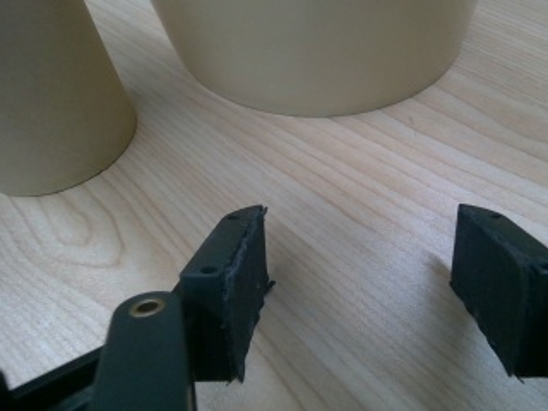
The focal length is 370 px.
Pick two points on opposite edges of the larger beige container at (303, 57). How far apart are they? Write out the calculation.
Physical span ≈ 10.9 cm
Opposite edges: (182, 58), (454, 58)
Apparent span = 454 − 182 = 272 px
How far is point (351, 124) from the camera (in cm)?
14.1
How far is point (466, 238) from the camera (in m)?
0.086
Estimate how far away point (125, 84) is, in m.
0.151
